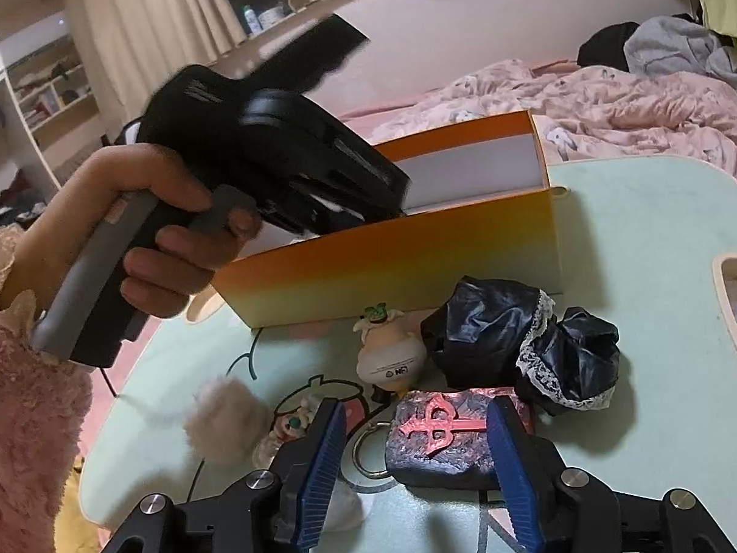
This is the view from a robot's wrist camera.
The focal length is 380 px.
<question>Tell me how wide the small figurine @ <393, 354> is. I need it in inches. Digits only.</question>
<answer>1.4</answer>
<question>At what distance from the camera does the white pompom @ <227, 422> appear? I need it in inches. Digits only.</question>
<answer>8.0</answer>
